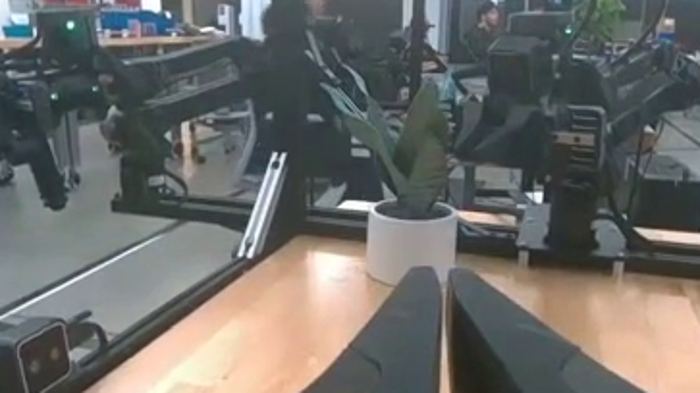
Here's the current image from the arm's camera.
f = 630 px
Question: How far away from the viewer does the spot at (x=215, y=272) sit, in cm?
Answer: 68.8 centimetres

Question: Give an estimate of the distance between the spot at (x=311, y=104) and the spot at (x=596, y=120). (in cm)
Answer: 35.6 centimetres

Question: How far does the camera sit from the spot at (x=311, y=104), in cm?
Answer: 80.3 centimetres

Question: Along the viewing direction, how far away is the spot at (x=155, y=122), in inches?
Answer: 35.3 inches

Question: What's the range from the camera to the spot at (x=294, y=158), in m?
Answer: 0.820 metres

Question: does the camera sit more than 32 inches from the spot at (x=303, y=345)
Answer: no

